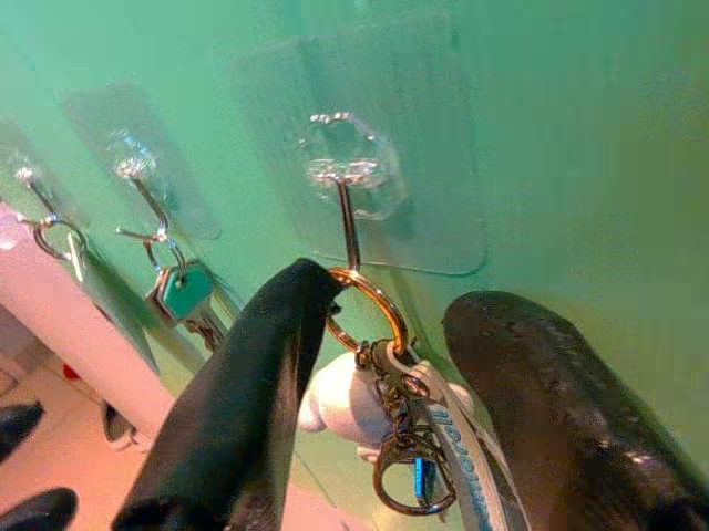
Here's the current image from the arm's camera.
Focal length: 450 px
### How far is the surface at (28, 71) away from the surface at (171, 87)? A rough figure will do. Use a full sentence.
The surface at (171, 87) lies at a distance from the surface at (28, 71) of about 8 cm.

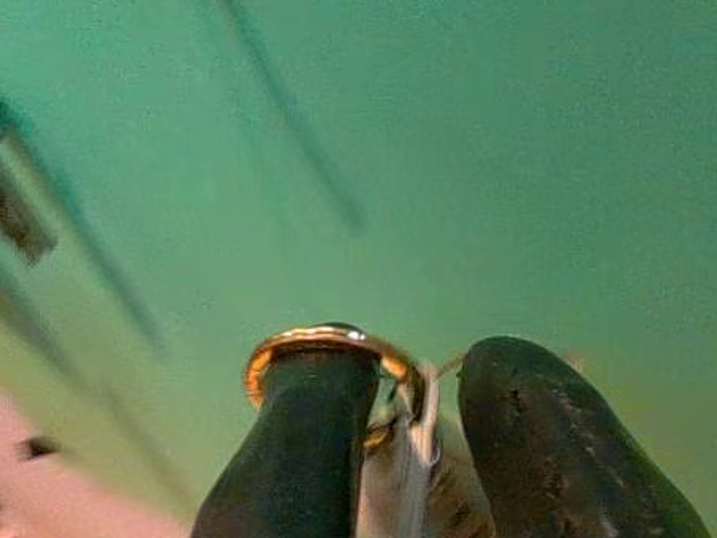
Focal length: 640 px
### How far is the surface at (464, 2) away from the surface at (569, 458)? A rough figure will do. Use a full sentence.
The surface at (569, 458) lies at a distance from the surface at (464, 2) of about 6 cm.

